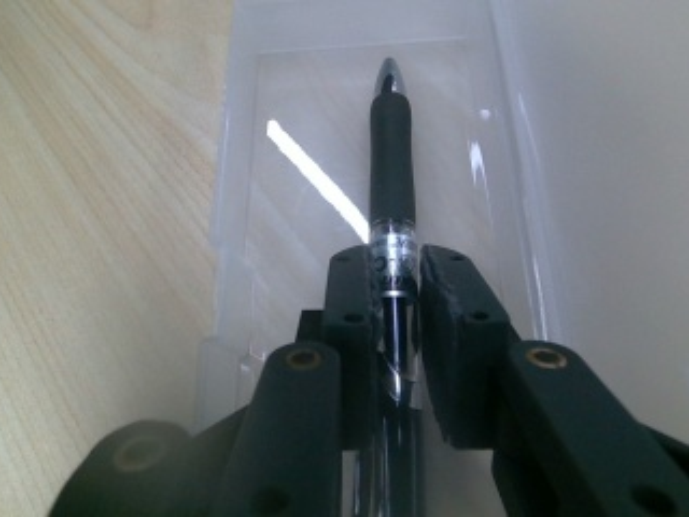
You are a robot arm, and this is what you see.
Input: Is it the pen at column 390, row 162 or the spot at pixel column 410, row 106 that's closer to the camera?
Output: the pen at column 390, row 162
Input: Depth reading at the spot at pixel column 474, row 231 (inches)? A rough figure will do.
Output: approximately 5 inches
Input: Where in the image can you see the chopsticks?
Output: not in the image
